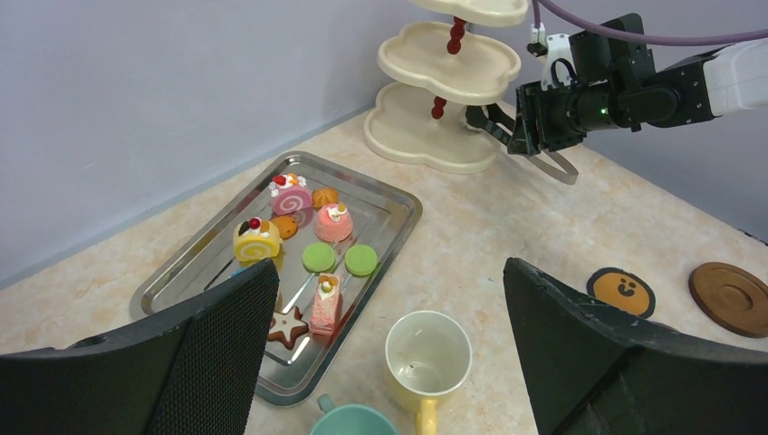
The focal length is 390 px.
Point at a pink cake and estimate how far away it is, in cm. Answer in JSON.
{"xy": [334, 226], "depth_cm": 54.6}
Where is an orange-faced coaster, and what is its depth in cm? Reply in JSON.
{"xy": [617, 287], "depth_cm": 53.3}
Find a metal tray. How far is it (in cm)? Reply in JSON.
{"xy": [385, 208], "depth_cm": 60.5}
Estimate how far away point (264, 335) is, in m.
0.134
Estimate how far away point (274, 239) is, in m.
0.511
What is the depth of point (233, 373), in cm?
10.6
